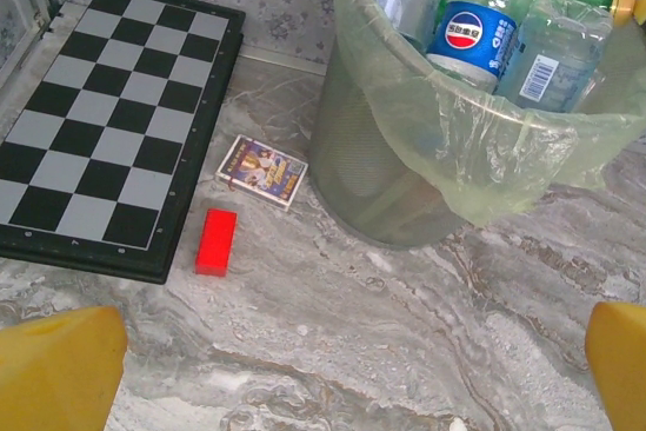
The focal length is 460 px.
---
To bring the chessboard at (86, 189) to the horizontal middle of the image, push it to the right.
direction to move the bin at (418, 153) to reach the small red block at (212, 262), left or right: left
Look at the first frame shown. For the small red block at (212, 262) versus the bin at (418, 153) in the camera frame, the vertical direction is down.
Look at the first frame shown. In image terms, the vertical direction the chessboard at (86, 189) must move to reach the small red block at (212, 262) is down.
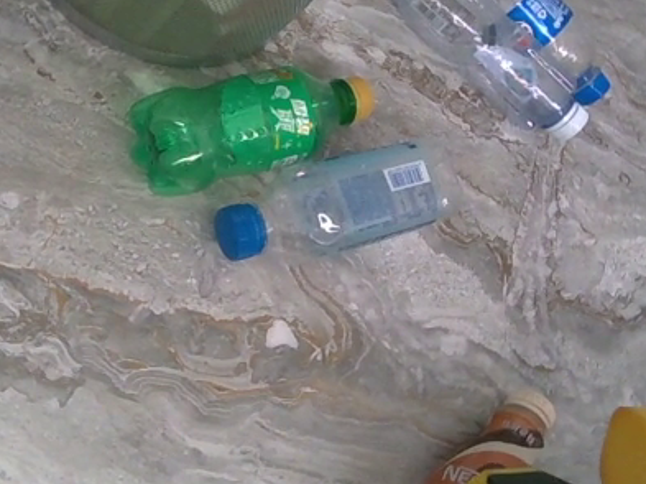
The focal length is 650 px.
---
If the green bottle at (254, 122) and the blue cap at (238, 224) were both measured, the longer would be the green bottle.
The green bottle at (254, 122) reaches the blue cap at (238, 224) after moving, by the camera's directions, 8 mm left, 58 mm down and 4 mm back.
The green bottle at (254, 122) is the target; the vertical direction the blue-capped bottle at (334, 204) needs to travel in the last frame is up.
